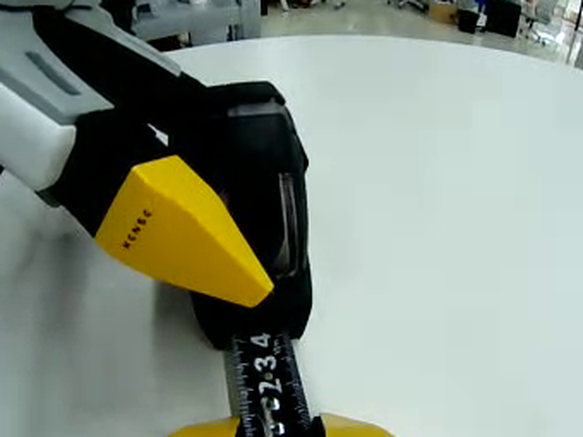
Prompt: From the camera, how far is pixel (429,271) (cm)? No need to be exact.
Response: 17

Prompt: Taking 25 cm as the threshold, is the short exposed blade at (268,389) beyond it from the camera?
Response: no

Prompt: Please report the distance between the lens and pixel (419,235). Give it in cm. No need to be exact.
Response: 19

